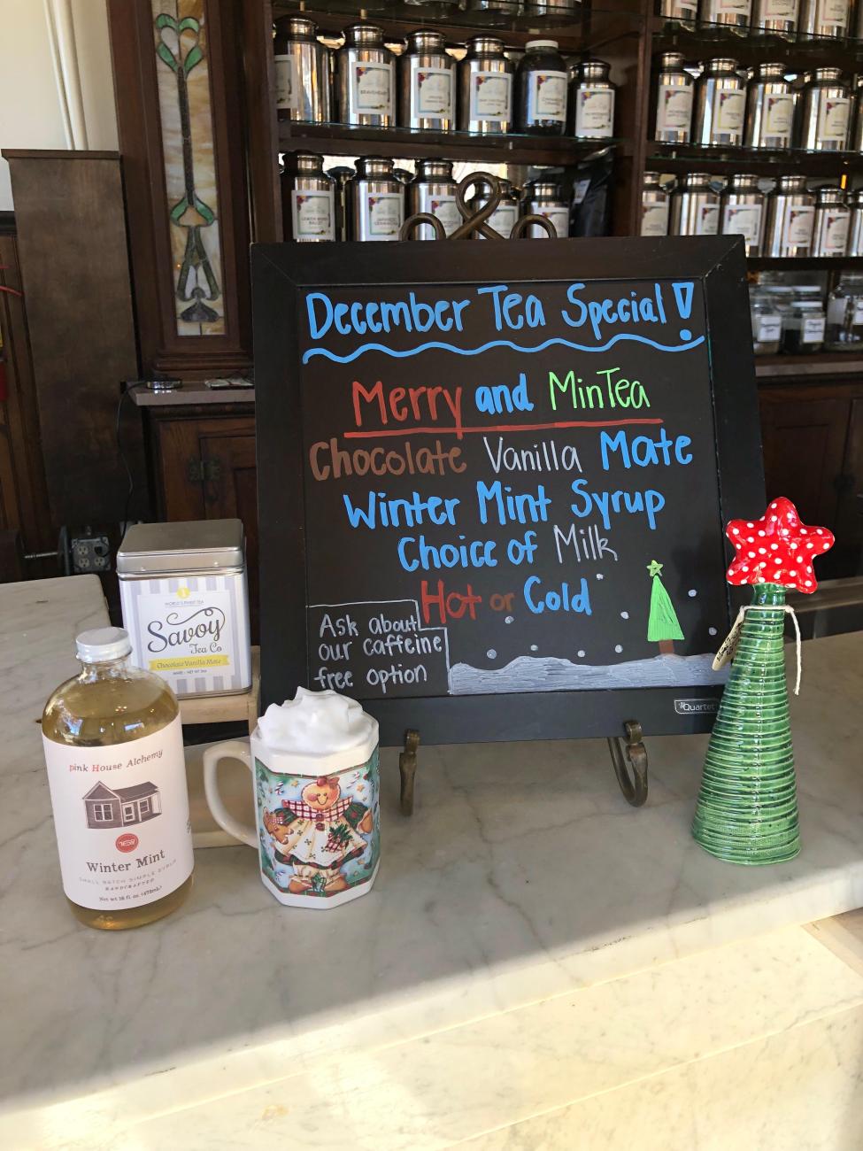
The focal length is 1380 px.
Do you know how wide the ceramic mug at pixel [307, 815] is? 10.1 centimetres
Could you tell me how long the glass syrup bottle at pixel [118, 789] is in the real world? 20.1 centimetres
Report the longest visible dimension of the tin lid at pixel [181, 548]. 9.5 centimetres
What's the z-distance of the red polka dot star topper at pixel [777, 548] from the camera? 99.5 centimetres
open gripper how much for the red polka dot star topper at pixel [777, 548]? 6.9 centimetres
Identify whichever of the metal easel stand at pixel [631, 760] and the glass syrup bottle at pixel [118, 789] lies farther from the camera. The metal easel stand
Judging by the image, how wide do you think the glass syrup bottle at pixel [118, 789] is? 9.0 centimetres
